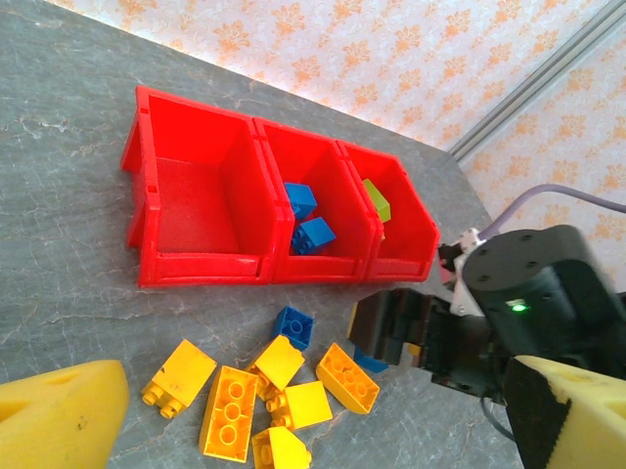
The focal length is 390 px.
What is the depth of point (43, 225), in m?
0.312
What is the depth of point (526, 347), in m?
0.226
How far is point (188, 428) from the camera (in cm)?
28.4
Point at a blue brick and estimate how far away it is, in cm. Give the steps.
Pixel: (292, 325)
Edge pixels: (274, 319), (311, 335)
Span in pixels = sqrt((311 - 274)**2 + (335 - 319)**2) = 40 px
Physical span ~ 3.8 cm
Distance from the camera = focal length * physical span / span in pixels = 390 * 3.8 / 40 = 37.0 cm
